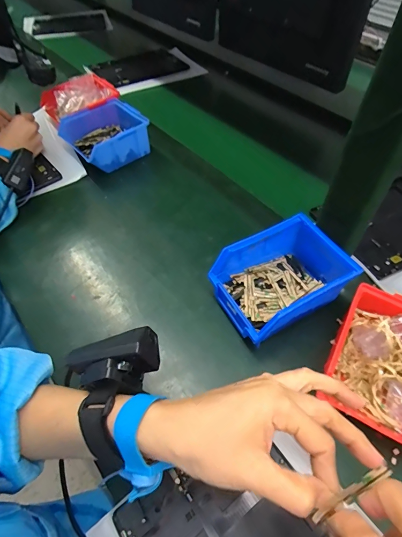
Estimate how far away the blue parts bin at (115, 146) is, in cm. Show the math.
Edge pixels: (75, 149), (149, 120)
Real span: about 15.1 cm
Apparent span = sqrt((149 - 75)^2 + (149 - 120)^2) = 79 px
Focal length: about 320 px
Depth = focal length * real span / apparent span = 320 * 15.1 / 79 = 61.2 cm
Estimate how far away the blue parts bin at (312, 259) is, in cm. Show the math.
Edge pixels: (222, 309), (333, 242)
Real span: about 16.0 cm
Apparent span = sqrt((333 - 222)^2 + (309 - 242)^2) = 130 px
Depth = focal length * real span / apparent span = 320 * 16.0 / 130 = 39.4 cm
